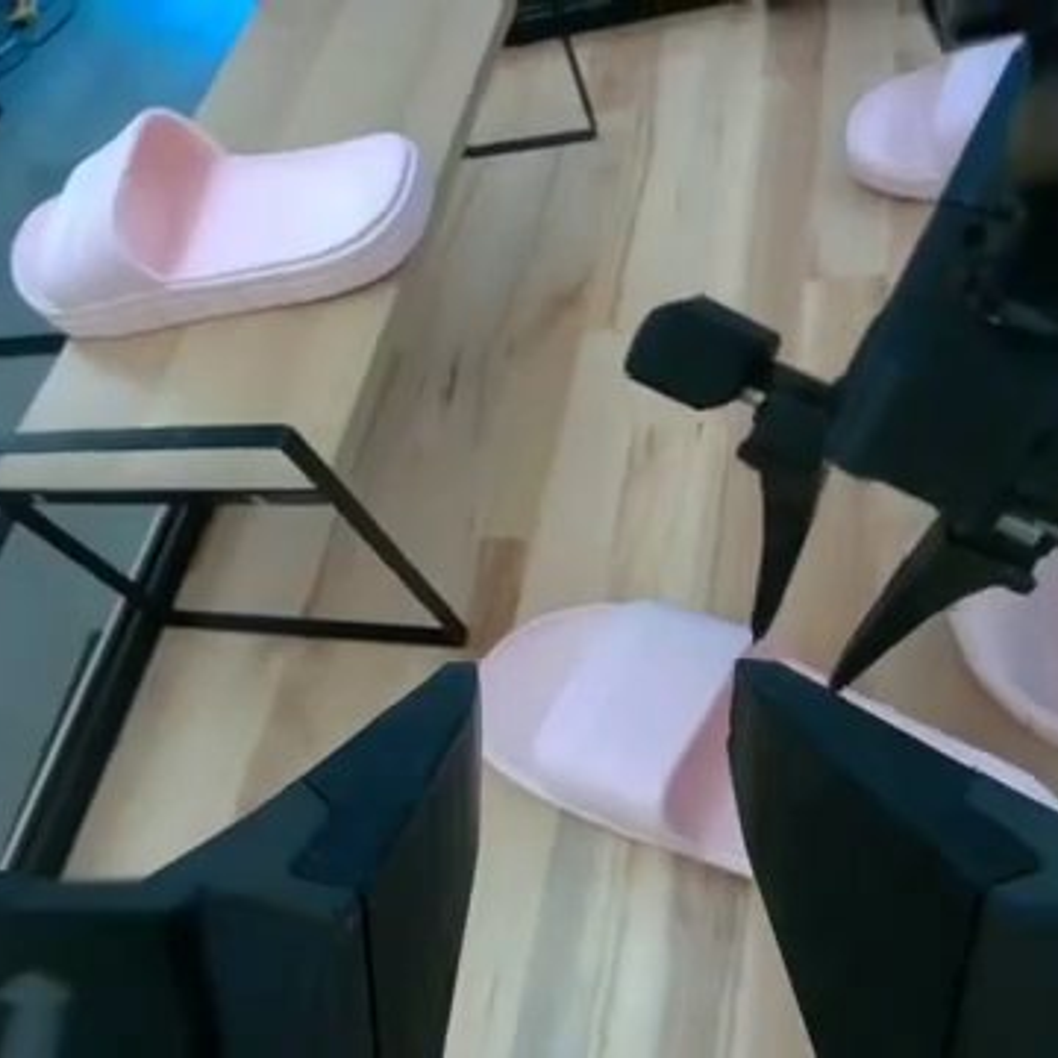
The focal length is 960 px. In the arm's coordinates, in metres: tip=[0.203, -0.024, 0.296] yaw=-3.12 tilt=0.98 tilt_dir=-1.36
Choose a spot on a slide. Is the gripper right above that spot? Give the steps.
Slide: at (650, 733)
Where the gripper would land: (783, 1038)
Error right in the image ≈ -0.032 m
Error up in the image ≈ 0.104 m
Image right, in the arm's axes = (cos(yaw), sin(yaw)) = (cos(-3.12), sin(-3.12)) = (-1.000, -0.022)
Image up, in the arm's axes = (-sin(yaw), cos(yaw)) = (0.022, -1.000)
Move = error right × image right + error up × image up = -0.032 × (-1.000, -0.022) + 0.104 × (0.022, -1.000) = (0.034, -0.103) m
New position = tip + move = (0.203, -0.024) + (0.034, -0.103) = (0.237, -0.127) m
Length of the move = √(0.034² + (-0.103)²) = 0.108 m
Lined up (within 0.02 m)? 0.108 ≥ 0.02, so no
